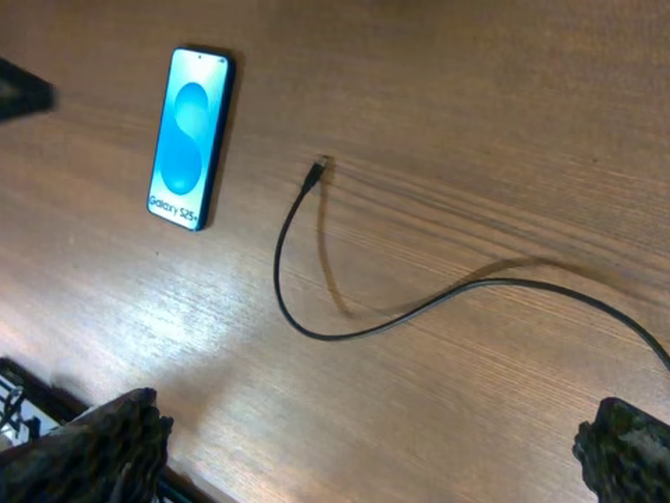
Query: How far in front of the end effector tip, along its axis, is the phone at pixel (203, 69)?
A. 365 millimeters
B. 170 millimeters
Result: A. 365 millimeters
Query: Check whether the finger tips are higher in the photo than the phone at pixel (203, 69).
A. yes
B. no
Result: B. no
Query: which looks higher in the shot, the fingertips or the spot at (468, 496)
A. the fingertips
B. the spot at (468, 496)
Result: A. the fingertips
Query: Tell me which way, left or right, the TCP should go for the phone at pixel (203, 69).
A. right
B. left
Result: B. left
